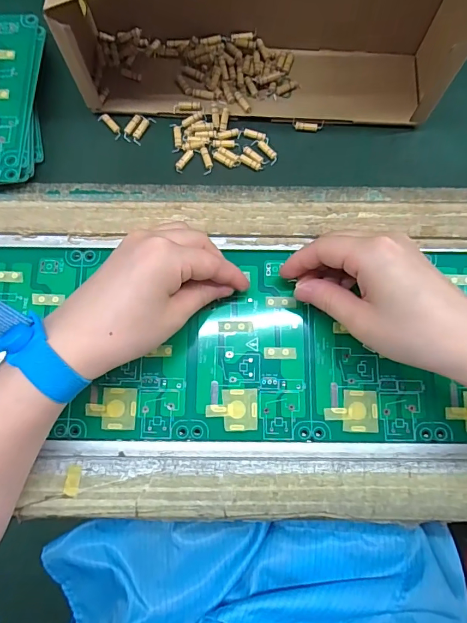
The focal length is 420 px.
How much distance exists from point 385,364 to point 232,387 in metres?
0.111

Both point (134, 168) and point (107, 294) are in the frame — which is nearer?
point (107, 294)

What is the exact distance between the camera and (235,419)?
0.954 feet

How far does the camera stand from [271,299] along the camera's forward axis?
0.308 metres

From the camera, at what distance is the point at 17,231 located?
30.6 centimetres

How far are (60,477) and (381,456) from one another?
0.699ft

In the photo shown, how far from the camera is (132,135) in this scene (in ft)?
1.054

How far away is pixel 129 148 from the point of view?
32.1 centimetres

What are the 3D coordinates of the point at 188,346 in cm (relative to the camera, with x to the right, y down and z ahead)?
(-3.2, 2.5, 30.0)

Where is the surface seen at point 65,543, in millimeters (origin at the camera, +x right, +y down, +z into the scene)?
(-154, 212, 381)

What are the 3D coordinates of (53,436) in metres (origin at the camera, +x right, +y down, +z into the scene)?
(-0.123, 0.085, 0.284)

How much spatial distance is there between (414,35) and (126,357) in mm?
323

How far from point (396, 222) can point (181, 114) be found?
183 mm

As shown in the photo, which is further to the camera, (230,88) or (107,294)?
(230,88)

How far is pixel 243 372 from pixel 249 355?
13mm

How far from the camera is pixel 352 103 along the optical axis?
322 millimetres

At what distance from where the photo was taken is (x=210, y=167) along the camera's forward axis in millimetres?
315

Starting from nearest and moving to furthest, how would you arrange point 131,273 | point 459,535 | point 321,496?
1. point 131,273
2. point 321,496
3. point 459,535

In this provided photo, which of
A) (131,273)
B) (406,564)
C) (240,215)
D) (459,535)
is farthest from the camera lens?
(459,535)

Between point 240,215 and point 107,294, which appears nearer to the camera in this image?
point 107,294

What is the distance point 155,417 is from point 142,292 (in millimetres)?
103

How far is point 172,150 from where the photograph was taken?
0.317m

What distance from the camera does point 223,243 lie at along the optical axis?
311 mm
